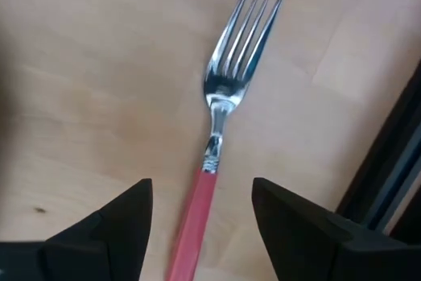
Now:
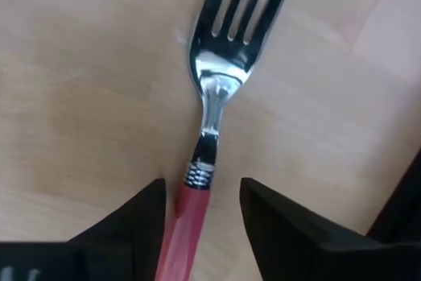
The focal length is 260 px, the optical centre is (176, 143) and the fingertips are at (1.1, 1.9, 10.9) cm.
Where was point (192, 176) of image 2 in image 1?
[205, 164]
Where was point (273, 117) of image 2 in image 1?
[259, 126]
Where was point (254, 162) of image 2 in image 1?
[250, 156]
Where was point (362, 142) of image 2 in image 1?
[327, 142]
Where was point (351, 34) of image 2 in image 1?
[311, 69]
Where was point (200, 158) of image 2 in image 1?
[209, 152]
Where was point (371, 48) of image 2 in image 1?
[325, 79]
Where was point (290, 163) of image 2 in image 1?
[274, 157]
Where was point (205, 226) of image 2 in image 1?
[213, 203]
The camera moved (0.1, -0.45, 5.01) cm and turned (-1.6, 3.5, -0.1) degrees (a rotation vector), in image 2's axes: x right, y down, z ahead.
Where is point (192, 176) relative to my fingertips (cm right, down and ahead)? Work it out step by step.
Same point in image 1: (205, 164)
Lens distortion: small
Without the rotation = (205, 164) rotated by (1.6, -3.5, 0.1) degrees = (189, 157)
Shift in y = 157 - 176 = -19 px
Pixels from centre = 157 - 143 = 14 px
Depth = (focal length * move down - pixels from centre * move ahead) / shift = (260 * (-0.45) - 14 * 5.01) / (-19) = (-117 - 70.14) / (-19) = -187.14 / (-19) = 9.8 cm
Right of the camera = (x - centre x) * depth / focal length = (192 - 176) * 9.8 / 260 = 0.6 cm
Down from the camera = (y - centre y) * depth / focal length = (176 - 143) * 9.8 / 260 = 1.2 cm
From the fingertips = (right, down, depth) - fingertips = (0.6, 1.2, 9.8) - (1.1, 1.9, 10.9) = (-0.5, -0.7, -1.1) cm
Is that point where the fingertips would close? yes
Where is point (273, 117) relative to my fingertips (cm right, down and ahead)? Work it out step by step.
Same point in image 1: (259, 126)
Lens distortion: small
Without the rotation = (259, 126) rotated by (1.6, -3.5, 0.1) degrees = (242, 119)
Shift in x = 242 - 273 = -31 px
Pixels from centre = 242 - 176 = 66 px
Depth = (focal length * move right - pixels from centre * move ahead) / shift = (260 * 0.1 - 66 * 5.01) / (-31) = (26 - 330.66) / (-31) = -304.66 / (-31) = 9.8 cm
Right of the camera = (x - centre x) * depth / focal length = (273 - 176) * 9.8 / 260 = 3.7 cm
Down from the camera = (y - centre y) * depth / focal length = (117 - 143) * 9.8 / 260 = -1.0 cm
From the fingertips = (right, down, depth) - fingertips = (3.7, -1.0, 9.8) - (1.1, 1.9, 10.9) = (2.6, -2.9, -1.1) cm
Is that point where the fingertips would close? no
